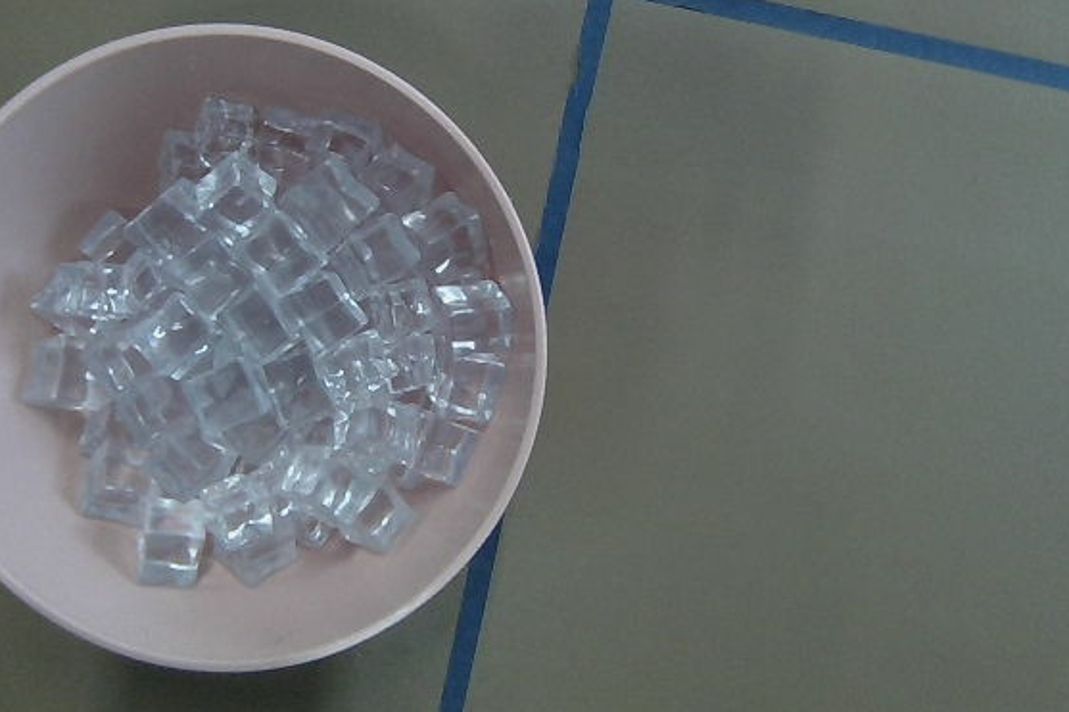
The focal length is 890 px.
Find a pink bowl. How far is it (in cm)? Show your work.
Pixel: (68, 148)
Endpoints: (221, 25), (221, 670)
Size in pixels = 670 - 25 = 645 px
True size ≈ 20.0 cm
Distance from the camera = focal length · true size / size in pixels = 890 · 20.0 / 645 = 27.6 cm
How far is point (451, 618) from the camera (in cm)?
37.5
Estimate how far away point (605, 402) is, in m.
0.373
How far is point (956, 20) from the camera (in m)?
0.369
